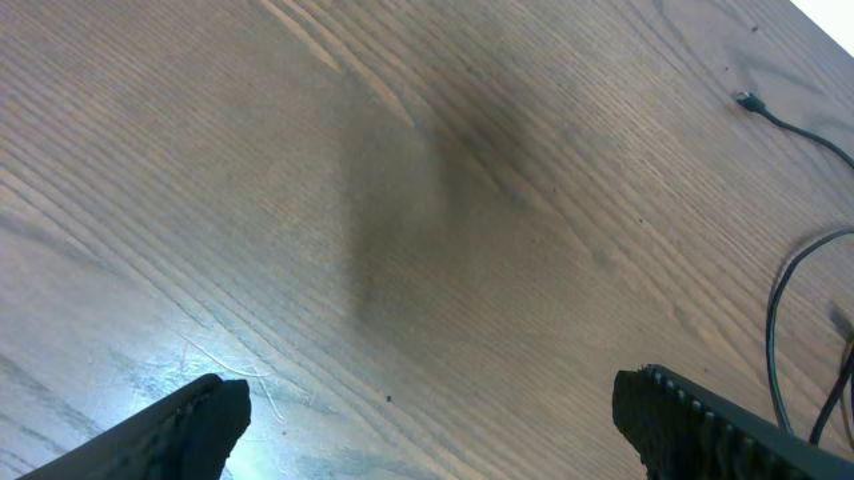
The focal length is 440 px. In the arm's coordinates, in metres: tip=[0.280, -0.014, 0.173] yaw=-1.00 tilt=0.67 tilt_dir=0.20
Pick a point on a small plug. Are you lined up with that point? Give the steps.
Small plug: at (745, 99)
Going straight down, the gripper lands at: (347, 341)
Offset right in the picture ≈ 0.336 m
Offset up in the picture ≈ 0.205 m
Picture right, in the arm's axes = (cos(yaw), sin(yaw)) = (cos(-1.00), sin(-1.00)) = (0.540, -0.841)
Picture up, in the arm's axes = (-sin(yaw), cos(yaw)) = (0.841, 0.540)
Move = offset right × picture right + offset up × picture up = 0.336 × (0.540, -0.841) + 0.205 × (0.841, 0.540) = (0.354, -0.172) m
Goal = tip + move = (0.280, -0.014) + (0.354, -0.172) = (0.634, -0.186) m
Length of the move = √(0.354² + (-0.172)²) = 0.394 m
Lined up (within 0.02 m)? 0.394 ≥ 0.02, so no
